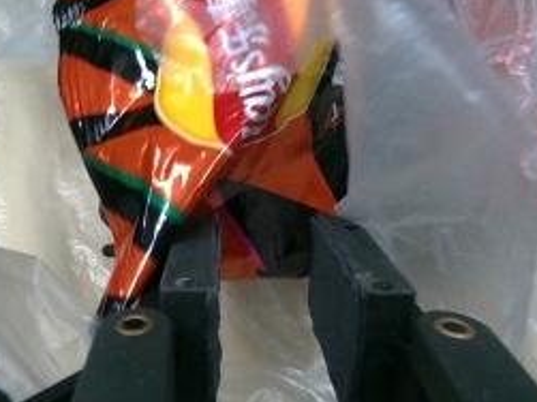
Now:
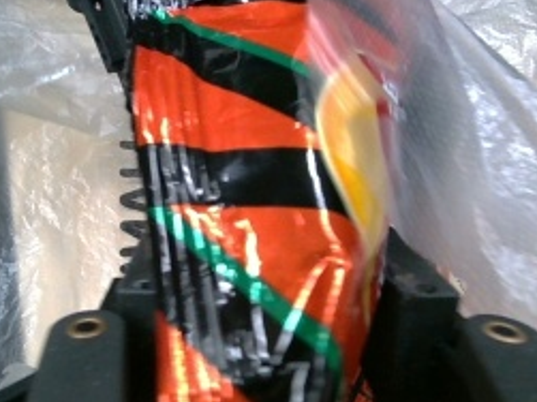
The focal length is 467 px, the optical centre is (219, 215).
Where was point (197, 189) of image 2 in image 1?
moved
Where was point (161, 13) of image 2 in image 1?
out of view
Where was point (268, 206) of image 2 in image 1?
moved
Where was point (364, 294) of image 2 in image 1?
moved
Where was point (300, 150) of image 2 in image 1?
moved
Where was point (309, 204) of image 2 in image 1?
moved
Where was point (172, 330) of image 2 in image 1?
moved
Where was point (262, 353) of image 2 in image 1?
moved
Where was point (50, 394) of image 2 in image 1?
on the gripper
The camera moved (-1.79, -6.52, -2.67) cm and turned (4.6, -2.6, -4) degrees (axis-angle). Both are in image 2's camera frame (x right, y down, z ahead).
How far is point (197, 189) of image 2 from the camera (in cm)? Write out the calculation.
Same point in image 1: it moved, so can't triangulate
Depth by eye ≈ 8.0 cm
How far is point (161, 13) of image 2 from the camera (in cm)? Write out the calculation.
Same point in image 1: out of view, so can't triangulate
Depth by eye ≈ 9.5 cm
